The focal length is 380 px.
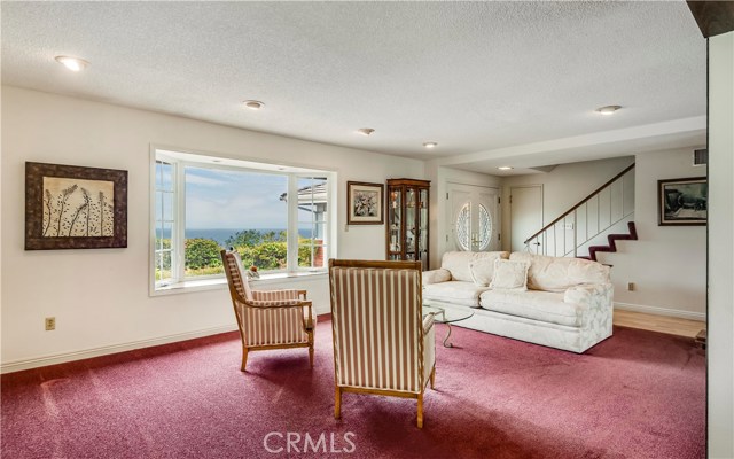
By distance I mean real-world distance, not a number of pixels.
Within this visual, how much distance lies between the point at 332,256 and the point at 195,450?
133 inches

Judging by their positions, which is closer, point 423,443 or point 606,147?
point 423,443

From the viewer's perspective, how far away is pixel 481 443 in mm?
2141

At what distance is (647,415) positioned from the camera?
245cm

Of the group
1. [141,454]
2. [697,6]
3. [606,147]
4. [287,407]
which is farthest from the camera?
[606,147]

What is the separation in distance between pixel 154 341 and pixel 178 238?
1160 mm

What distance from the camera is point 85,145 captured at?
3.38m

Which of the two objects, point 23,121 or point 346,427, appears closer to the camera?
point 346,427

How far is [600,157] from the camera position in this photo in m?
5.53

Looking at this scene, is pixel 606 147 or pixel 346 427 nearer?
pixel 346 427

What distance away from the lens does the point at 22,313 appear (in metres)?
3.12

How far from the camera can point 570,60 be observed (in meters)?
2.54

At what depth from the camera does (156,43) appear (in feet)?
7.57

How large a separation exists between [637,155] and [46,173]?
6856 mm

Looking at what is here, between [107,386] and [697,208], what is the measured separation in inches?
262

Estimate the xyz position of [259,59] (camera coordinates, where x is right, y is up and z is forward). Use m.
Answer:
(-0.72, 1.14, 2.53)

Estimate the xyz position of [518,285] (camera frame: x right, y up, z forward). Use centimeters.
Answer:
(180, -66, 449)

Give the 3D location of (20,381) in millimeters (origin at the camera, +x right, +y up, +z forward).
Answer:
(-2671, -1170, 2916)

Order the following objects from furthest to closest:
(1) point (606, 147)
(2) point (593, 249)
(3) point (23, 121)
(2) point (593, 249) > (1) point (606, 147) > (3) point (23, 121)

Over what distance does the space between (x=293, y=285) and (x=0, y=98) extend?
323 cm

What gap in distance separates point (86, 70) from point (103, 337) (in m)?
2.32

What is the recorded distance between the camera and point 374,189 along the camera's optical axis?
18.8ft

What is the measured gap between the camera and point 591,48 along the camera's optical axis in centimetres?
238
